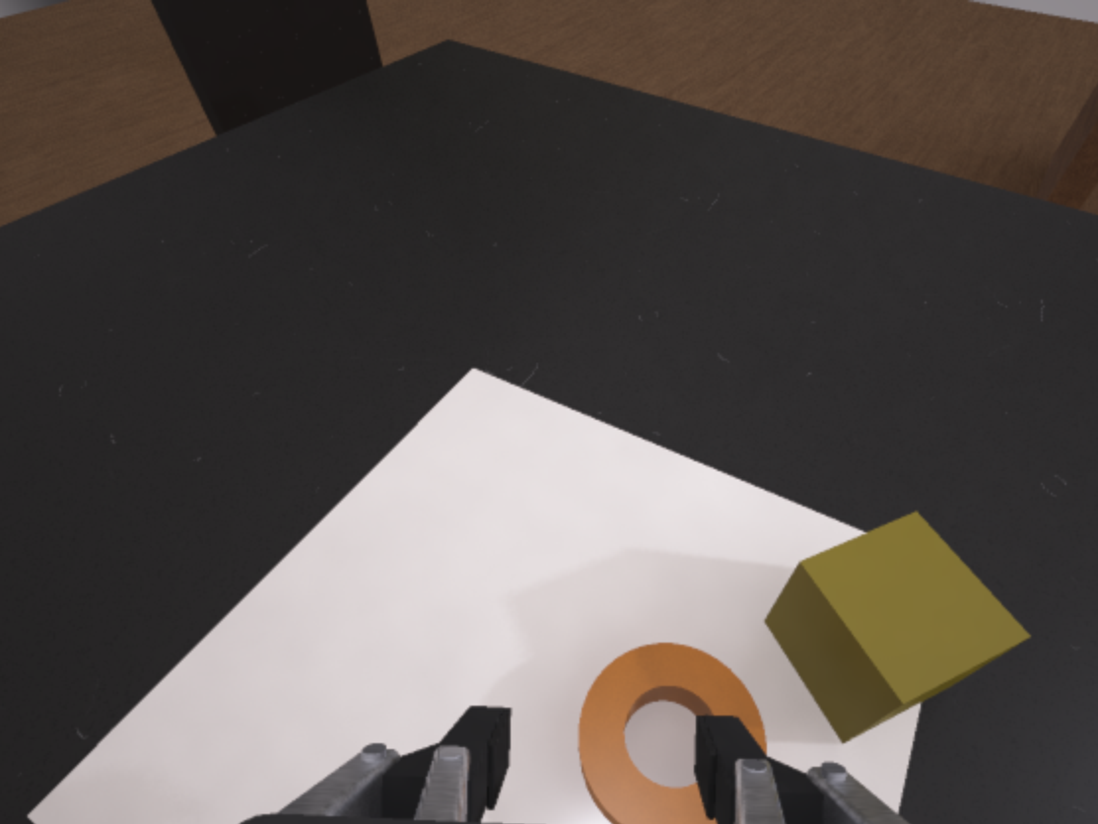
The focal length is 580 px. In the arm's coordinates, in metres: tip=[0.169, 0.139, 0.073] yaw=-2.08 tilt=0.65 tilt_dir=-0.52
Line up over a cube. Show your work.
Cube: at (888, 623)
Going straight down, the gripper lands at: (599, 780)
Error right in the picture: about 0.090 m
Error up in the picture: about 0.042 m
Picture right, in the arm's axes = (cos(yaw), sin(yaw)) = (cos(-2.08), sin(-2.08)) = (-0.487, -0.873)
Picture up, in the arm's axes = (-sin(yaw), cos(yaw)) = (0.873, -0.487)
Move = error right * picture right + error up * picture up = 0.090 * (-0.487, -0.873) + 0.042 * (0.873, -0.487) = (-0.007, -0.099) m
Goal = tip + move = (0.169, 0.139) + (-0.007, -0.099) = (0.162, 0.040) m
Length of the move = sqrt((-0.007)^2 + (-0.099)^2) = 0.099 m
Lined up before the move (within 0.02 m)? 0.099 >= 0.02, so no
